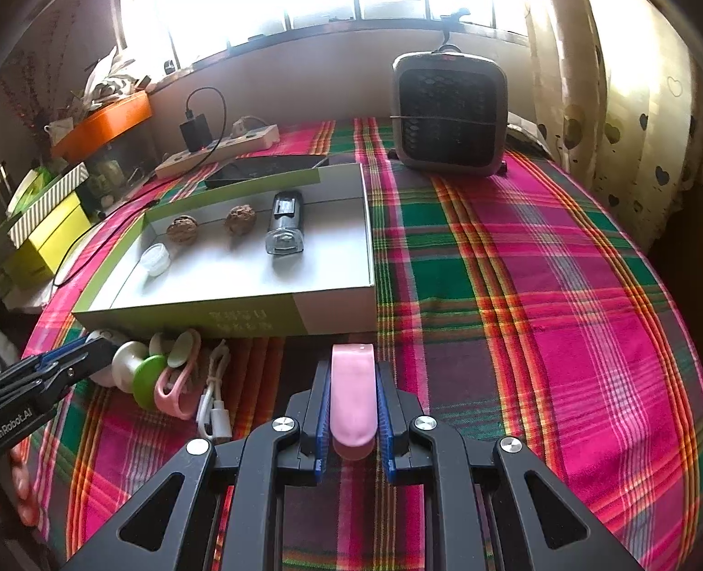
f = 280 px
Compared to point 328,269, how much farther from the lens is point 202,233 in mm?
58
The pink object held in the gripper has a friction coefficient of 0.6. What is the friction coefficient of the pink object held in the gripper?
Its friction coefficient is 0.6.
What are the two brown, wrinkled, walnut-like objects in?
The shallow open box
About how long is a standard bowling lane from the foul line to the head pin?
It is about 18.3 metres, or 60 feet, long.
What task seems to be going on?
Sorting small items with grippers
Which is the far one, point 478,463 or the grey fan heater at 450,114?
grey fan heater at 450,114
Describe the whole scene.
A table with a colourful plaid cloth stands by a bright window, with a heart-patterned curtain on the right. A black gripper with blue pads holds a smooth pink object in the foreground, and part of another gripper shows at the left. A shallow green and white box, a grey boxy appliance, cables and assorted clutter are spread around.
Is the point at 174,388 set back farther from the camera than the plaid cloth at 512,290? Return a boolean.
False
